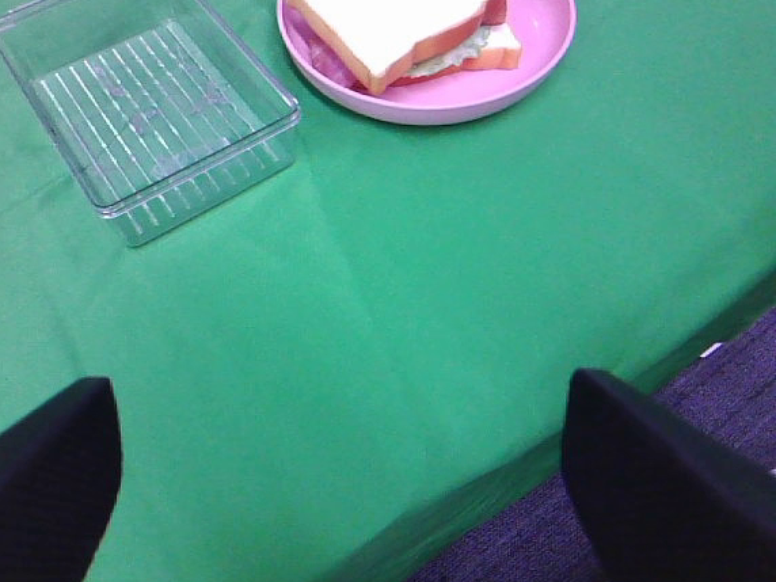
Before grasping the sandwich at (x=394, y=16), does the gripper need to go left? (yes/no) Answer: no
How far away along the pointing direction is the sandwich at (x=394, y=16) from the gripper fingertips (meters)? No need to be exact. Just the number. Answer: 0.38
